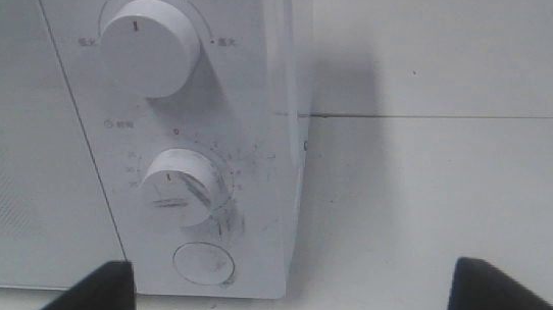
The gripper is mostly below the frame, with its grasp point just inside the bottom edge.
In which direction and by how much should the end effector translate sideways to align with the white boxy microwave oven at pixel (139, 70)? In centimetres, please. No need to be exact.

Left 6 centimetres.

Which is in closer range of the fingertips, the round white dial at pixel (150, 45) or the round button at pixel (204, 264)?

The round white dial.

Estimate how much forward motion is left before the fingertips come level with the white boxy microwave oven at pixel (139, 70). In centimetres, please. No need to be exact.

Approx. 11 centimetres.

